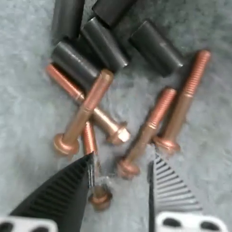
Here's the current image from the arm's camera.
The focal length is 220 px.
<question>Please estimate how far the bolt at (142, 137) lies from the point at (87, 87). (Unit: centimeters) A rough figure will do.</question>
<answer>~6 cm</answer>
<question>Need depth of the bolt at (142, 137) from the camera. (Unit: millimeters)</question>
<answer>165 mm, roughly.</answer>
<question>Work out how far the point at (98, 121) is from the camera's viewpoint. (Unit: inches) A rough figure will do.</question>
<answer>About 7 in.</answer>
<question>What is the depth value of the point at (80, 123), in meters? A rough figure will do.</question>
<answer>It's 0.16 m away.</answer>
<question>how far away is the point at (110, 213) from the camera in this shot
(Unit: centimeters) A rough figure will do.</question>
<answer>Estimated at 21 cm.</answer>
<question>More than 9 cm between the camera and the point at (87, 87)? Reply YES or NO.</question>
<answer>YES</answer>
